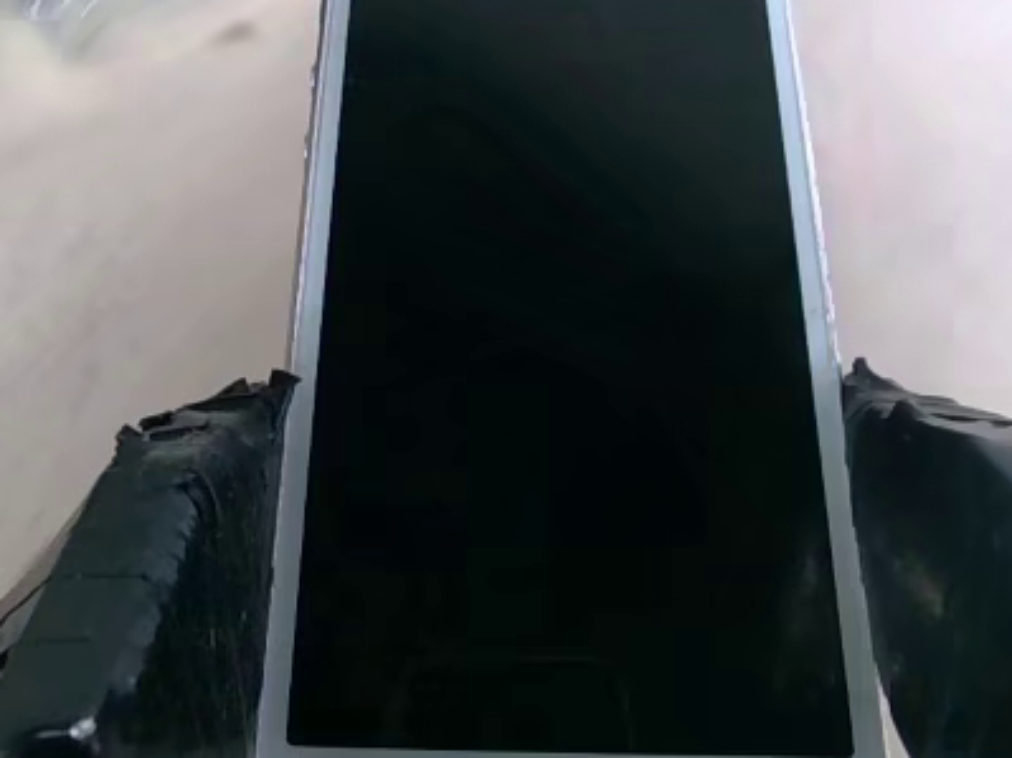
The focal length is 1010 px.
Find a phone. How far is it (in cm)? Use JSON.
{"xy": [571, 700], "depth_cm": 8.9}
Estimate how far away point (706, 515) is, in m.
0.10
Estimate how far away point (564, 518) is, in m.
0.10
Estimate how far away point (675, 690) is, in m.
0.09
